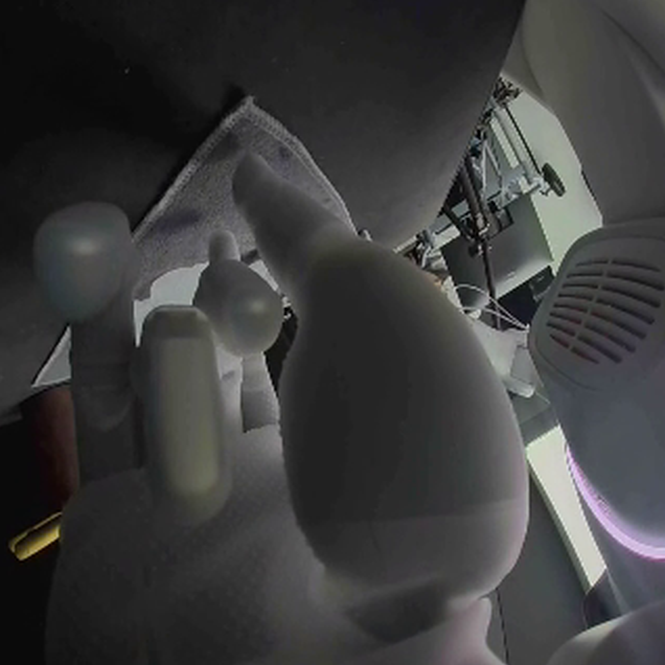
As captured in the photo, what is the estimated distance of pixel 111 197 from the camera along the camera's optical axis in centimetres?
8.1

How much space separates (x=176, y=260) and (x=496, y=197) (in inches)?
54.48

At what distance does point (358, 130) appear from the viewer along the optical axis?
0.139 meters

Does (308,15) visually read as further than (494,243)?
No

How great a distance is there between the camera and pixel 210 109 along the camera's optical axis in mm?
77

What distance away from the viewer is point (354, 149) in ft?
0.514

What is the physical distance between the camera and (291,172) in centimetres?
14.6

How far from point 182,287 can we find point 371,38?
185 mm

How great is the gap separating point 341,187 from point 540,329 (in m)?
0.211

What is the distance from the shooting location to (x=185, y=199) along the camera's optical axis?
11.1cm

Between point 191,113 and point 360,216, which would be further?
point 360,216

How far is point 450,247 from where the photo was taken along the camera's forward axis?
1308 millimetres

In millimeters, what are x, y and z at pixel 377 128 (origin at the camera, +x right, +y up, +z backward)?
(29, 94, -146)

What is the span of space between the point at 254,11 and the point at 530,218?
145.3 centimetres

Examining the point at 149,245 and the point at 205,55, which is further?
the point at 149,245

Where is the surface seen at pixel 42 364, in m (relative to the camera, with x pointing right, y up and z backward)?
(-0.227, -0.028, -0.146)

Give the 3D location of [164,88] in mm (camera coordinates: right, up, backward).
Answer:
(-48, 57, -59)

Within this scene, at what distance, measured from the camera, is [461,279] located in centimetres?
129.5

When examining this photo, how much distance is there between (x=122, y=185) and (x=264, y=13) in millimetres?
72

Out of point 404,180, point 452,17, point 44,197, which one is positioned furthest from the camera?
point 404,180

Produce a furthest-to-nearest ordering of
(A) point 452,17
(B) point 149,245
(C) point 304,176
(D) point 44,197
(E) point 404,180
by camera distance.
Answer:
(E) point 404,180, (C) point 304,176, (B) point 149,245, (A) point 452,17, (D) point 44,197

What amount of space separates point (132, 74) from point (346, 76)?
0.081 meters

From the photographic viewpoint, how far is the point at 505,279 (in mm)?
1181
